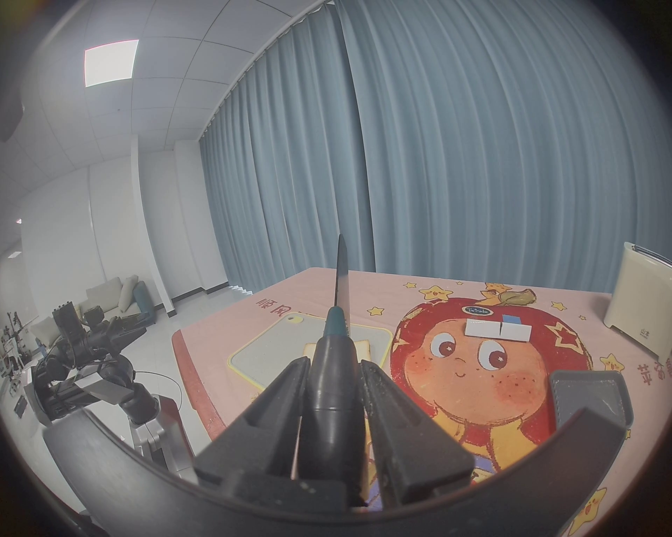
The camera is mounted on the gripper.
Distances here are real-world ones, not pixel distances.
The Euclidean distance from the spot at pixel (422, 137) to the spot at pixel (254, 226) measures 1811 millimetres.
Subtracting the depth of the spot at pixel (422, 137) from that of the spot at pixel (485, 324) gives -541 millimetres.
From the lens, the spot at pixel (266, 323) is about 408 millimetres away.
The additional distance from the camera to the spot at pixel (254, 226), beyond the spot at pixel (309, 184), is 644 millimetres.
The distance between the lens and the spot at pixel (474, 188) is 708 millimetres.
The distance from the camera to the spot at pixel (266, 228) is 1810 millimetres.
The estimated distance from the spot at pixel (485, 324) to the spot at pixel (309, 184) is 1349 millimetres.
